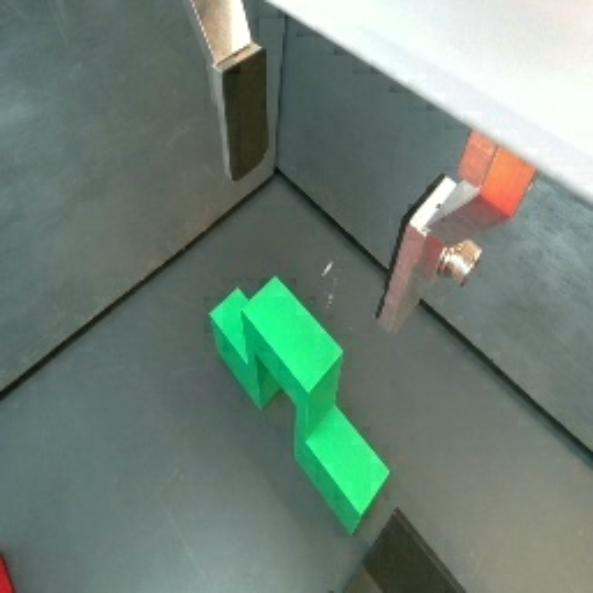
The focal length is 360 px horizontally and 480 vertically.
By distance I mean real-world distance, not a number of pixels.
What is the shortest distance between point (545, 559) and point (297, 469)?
0.18m

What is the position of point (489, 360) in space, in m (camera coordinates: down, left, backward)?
(0.042, -0.182, -0.328)

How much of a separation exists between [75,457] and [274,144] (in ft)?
1.03

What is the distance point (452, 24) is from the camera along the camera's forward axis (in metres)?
0.07

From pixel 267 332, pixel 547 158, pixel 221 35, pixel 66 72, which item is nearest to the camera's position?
pixel 547 158

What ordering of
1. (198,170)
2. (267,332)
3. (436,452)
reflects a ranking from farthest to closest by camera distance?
1. (198,170)
2. (436,452)
3. (267,332)

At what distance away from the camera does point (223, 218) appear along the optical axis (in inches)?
16.18

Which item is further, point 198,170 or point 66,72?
point 198,170

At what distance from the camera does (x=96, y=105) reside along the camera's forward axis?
0.33 metres

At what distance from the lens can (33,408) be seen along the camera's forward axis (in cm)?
30.3

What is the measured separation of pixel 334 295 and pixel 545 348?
7.15 inches

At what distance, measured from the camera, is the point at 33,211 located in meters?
0.31

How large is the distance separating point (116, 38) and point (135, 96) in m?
0.04

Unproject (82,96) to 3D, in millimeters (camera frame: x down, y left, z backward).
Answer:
(-137, 187, -324)

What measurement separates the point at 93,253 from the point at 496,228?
1.186 ft

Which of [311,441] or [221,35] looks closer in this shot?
[221,35]

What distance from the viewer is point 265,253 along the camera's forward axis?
387 millimetres

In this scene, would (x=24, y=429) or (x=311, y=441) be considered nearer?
(x=311, y=441)

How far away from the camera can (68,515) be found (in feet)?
0.87

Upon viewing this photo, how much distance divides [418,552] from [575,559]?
0.13 metres

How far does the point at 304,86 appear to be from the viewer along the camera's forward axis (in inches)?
15.56

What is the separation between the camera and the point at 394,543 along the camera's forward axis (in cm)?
23.3

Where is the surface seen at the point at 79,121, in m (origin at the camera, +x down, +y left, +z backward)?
(-0.120, 0.189, -0.324)
